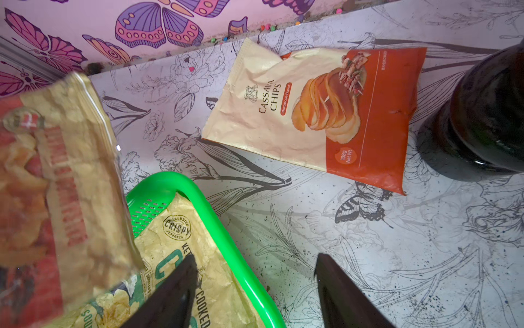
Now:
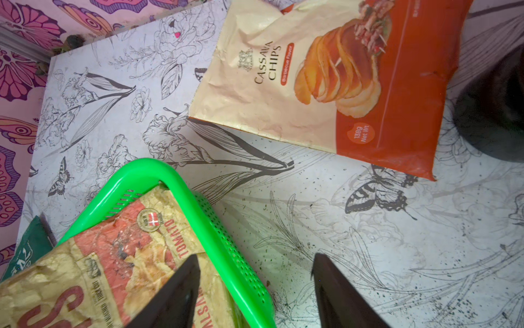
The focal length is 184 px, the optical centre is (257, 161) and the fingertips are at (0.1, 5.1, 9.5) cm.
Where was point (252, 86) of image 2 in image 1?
[257, 115]
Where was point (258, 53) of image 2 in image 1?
[262, 89]
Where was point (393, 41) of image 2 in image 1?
[368, 86]
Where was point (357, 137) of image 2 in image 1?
[342, 158]
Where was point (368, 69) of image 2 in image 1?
[350, 106]
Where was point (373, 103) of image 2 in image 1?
[354, 132]
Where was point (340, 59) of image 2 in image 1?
[328, 97]
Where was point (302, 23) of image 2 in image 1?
[298, 68]
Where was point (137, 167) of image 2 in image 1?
[159, 179]
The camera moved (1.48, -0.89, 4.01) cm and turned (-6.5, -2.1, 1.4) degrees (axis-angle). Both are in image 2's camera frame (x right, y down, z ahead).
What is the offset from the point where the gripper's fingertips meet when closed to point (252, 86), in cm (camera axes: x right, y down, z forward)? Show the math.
In image 1: (257, 115)
Lens distortion: small
Without the rotation = (257, 115) rotated by (6.5, 2.1, -1.4) degrees = (262, 92)
Disparity in x = 262 - 252 = 10 px
Pixels from centre = 262 - 257 = 5 px
Depth = (focal length * move right - pixels from centre * move ahead) / disparity = (184 * 1.48 - 5 * 4.01) / 10 = (272.32 - 20.05) / 10 = 252.27 / 10 = 25.2 cm
Right of the camera ~ -0.6 cm
Down from the camera ~ -9.5 cm
From the fingertips = (right, down, depth) - fingertips = (-0.6, -9.5, 25.2) - (0.1, 5.1, 9.5) = (-0.7, -14.6, 15.7) cm
Would the fingertips close on that exact spot? no
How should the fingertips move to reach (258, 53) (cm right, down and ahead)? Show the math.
In image 1: (262, 89)
Lens distortion: small, but non-square pixels can throw off triangulation
Estimated depth ~ 25.1 cm
Right of the camera ~ 0.2 cm
Down from the camera ~ -13.6 cm
From the fingertips = (right, down, depth) - fingertips = (0.2, -13.6, 25.1) - (0.1, 5.1, 9.5) = (0.1, -18.7, 15.6) cm
Would the fingertips close on that exact spot? no
